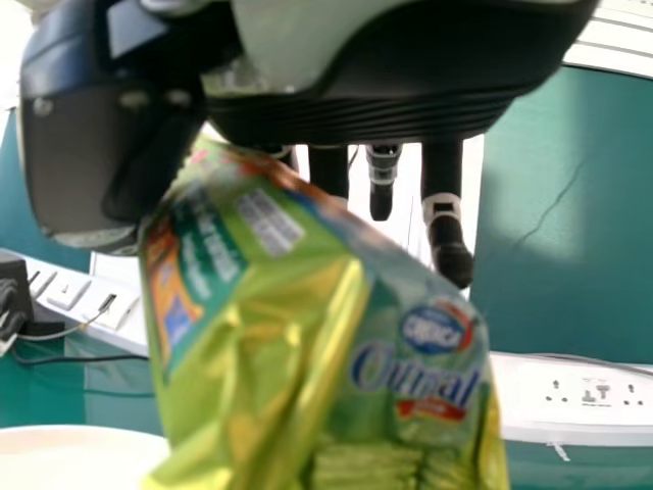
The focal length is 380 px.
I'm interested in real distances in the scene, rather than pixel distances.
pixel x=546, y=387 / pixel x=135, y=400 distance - 53.0 cm.
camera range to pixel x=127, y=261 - 67.8 cm.
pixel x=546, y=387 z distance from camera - 44.0 cm.
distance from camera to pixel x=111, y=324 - 58.3 cm.
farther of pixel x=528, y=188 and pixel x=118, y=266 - Pixel x=118, y=266.
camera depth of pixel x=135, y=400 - 41.3 cm.
